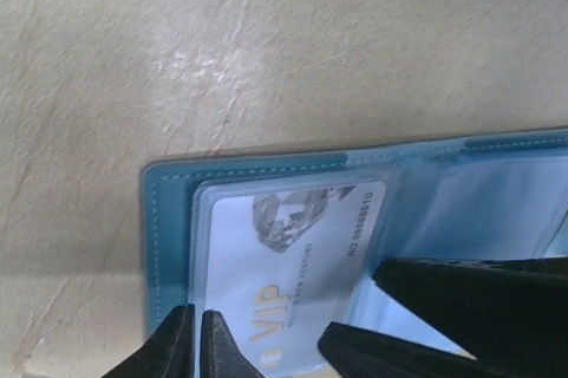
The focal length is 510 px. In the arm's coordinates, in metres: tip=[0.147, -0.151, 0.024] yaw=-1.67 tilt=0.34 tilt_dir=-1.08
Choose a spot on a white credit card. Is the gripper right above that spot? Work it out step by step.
White credit card: pixel (288, 239)
Spot straight below the gripper: (186, 286)
Error right in the image ≈ 0.032 m
Error up in the image ≈ 0.013 m
Image right, in the arm's axes = (cos(yaw), sin(yaw)) = (cos(-1.67), sin(-1.67)) = (-0.099, -0.995)
Image up, in the arm's axes = (-sin(yaw), cos(yaw)) = (0.995, -0.099)
Move = error right × image right + error up × image up = 0.032 × (-0.099, -0.995) + 0.013 × (0.995, -0.099) = (0.010, -0.033) m
New position = tip + move = (0.147, -0.151) + (0.010, -0.033) = (0.157, -0.184) m
Distance to move = √(0.010² + (-0.033)²) = 0.034 m
Lined up (within 0.02 m)? 0.034 ≥ 0.02, so no
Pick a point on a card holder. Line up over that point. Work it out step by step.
Card holder: pixel (480, 191)
Spot straight below the gripper: (186, 286)
Error right in the image ≈ 0.102 m
Error up in the image ≈ 0.018 m
Image right, in the arm's axes = (cos(yaw), sin(yaw)) = (cos(-1.67), sin(-1.67)) = (-0.099, -0.995)
Image up, in the arm's axes = (-sin(yaw), cos(yaw)) = (0.995, -0.099)
Move = error right × image right + error up × image up = 0.102 × (-0.099, -0.995) + 0.018 × (0.995, -0.099) = (0.008, -0.103) m
New position = tip + move = (0.147, -0.151) + (0.008, -0.103) = (0.155, -0.254) m
Distance to move = √(0.008² + (-0.103)²) = 0.103 m
Lined up already (within 0.02 m)? 0.103 ≥ 0.02, so no
